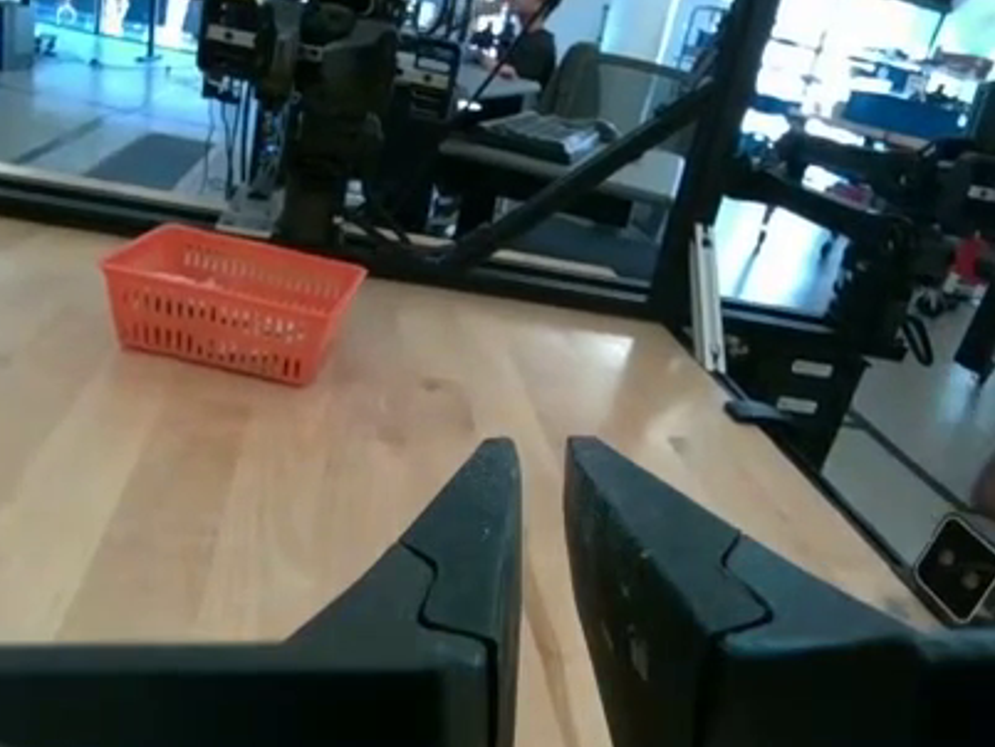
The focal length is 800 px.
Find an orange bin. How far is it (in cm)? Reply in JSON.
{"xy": [226, 303], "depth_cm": 48.3}
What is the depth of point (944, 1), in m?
4.351
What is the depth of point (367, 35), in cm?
53.8
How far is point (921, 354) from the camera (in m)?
0.857
